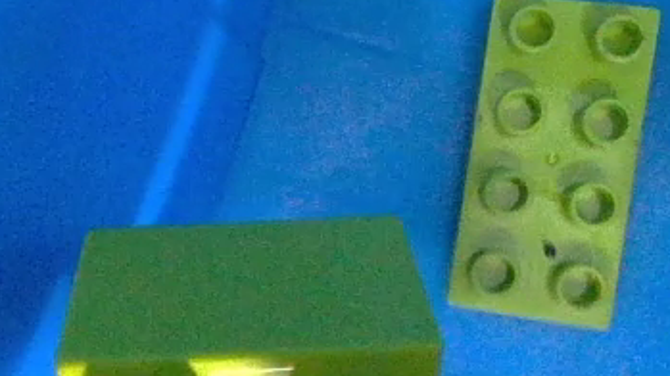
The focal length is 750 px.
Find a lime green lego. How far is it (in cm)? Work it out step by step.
Pixel: (567, 60)
Edges: (528, 315), (578, 1)
Size in pixels = sqrt((578 - 528)^2 + (315 - 1)^2) = 318 px
Physical size: about 6.3 cm
Distance from the camera = focal length * physical size / size in pixels = 750 * 6.3 / 318 = 14.9 cm
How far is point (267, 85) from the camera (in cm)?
16.5
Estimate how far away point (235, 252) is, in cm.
7.2
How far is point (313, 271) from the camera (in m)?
0.07
